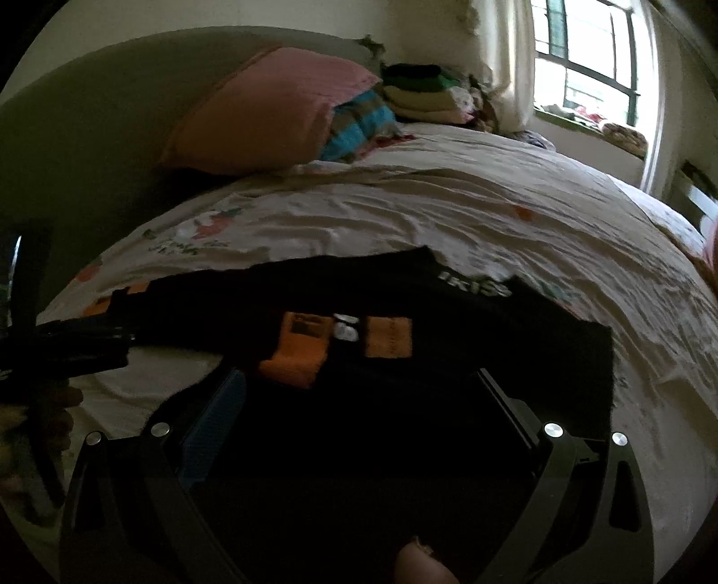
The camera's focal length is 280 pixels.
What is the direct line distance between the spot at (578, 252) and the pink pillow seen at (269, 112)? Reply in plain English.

The spot at (578, 252) and the pink pillow seen at (269, 112) sit about 684 mm from each other.

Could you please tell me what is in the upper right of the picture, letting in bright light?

It is a window with dark bars.

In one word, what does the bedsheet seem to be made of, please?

Fabric

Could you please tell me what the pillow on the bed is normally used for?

Resting one's head

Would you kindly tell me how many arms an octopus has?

An octopus has eight arms.

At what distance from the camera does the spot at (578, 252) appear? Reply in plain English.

Seen from the camera, the spot at (578, 252) lies at a depth of 345 mm.

